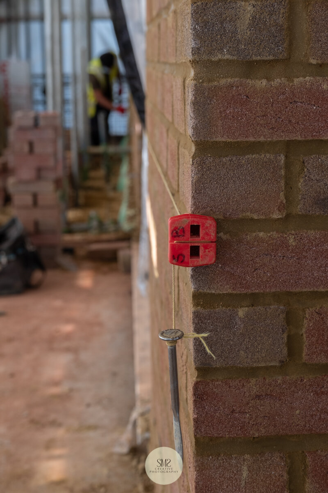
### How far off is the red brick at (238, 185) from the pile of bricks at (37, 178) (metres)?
Roughly 3.457 m.

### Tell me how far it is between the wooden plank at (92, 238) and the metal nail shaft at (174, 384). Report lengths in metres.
It's about 3.701 m.

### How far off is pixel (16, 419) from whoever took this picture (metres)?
2.398 m from the camera.

